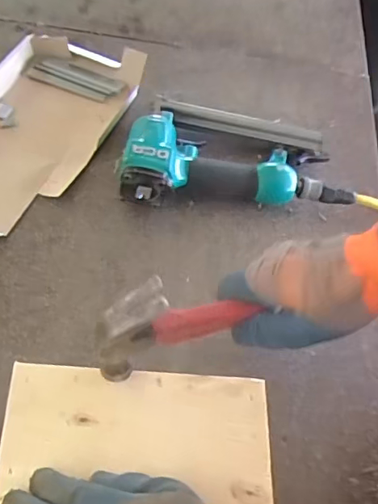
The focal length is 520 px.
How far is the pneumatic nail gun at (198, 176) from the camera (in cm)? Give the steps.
Opposite edges: (120, 190), (355, 195)
Physical span ~ 27.4 cm
Span in pixels = sqrt((355 - 120)**2 + (195 - 190)**2) = 235 px
Depth = focal length * physical span / span in pixels = 520 * 27.4 / 235 = 60.6 cm
